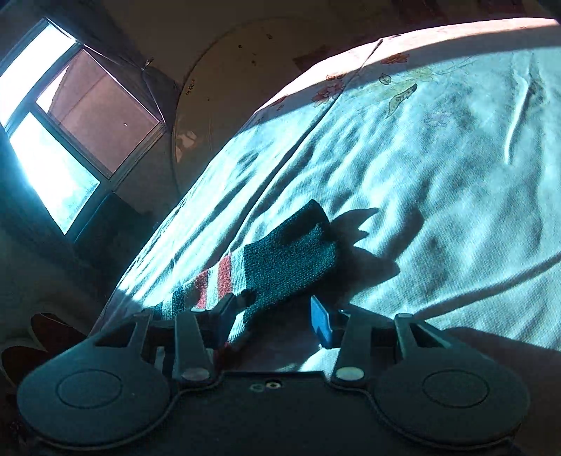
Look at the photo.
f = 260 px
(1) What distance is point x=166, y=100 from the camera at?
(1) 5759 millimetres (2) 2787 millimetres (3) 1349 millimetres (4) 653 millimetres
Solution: 3
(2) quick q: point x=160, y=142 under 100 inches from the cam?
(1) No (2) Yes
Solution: 2
